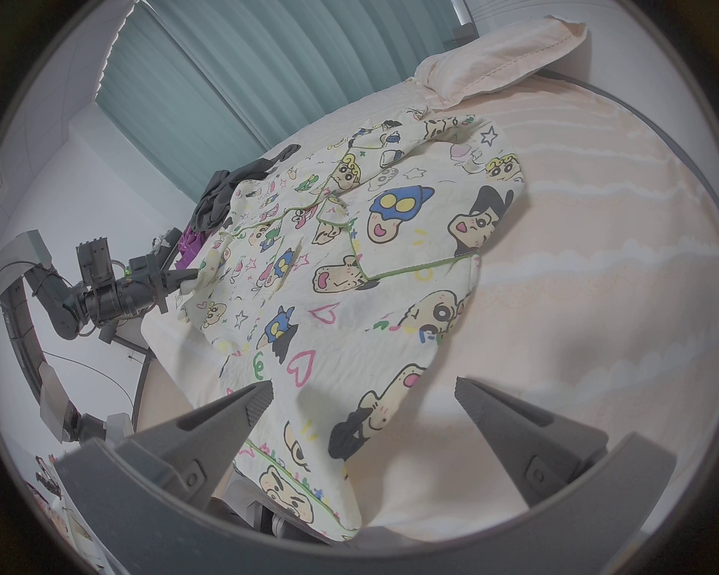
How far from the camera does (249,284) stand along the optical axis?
0.225 metres

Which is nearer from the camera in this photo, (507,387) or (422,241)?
(507,387)

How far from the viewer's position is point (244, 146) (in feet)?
4.560

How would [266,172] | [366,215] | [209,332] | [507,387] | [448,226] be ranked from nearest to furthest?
[507,387] → [448,226] → [366,215] → [209,332] → [266,172]

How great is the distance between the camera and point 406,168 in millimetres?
193

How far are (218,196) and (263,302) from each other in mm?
539

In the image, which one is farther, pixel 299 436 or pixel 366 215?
pixel 366 215

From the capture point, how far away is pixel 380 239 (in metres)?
0.136

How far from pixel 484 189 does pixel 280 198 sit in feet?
1.109

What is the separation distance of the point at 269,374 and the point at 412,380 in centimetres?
11.1

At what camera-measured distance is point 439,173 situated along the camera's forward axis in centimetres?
16.6

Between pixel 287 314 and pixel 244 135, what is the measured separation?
2.052 m

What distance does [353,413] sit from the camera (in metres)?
0.086

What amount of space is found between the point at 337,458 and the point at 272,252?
0.764 ft

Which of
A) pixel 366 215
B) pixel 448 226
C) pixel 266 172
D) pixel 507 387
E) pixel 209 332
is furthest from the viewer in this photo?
pixel 266 172

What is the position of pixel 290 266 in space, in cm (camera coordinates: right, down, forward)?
(-7.7, -2.3, 20.7)

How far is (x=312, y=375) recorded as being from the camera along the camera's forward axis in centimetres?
10.5

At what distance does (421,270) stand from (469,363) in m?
0.065

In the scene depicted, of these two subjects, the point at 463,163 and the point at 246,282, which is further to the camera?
the point at 246,282

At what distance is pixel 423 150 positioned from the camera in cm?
19.6

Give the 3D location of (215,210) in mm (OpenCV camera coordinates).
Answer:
(-443, -237, 480)

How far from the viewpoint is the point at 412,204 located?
0.121 meters

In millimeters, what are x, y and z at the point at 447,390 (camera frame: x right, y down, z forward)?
(47, 55, 91)
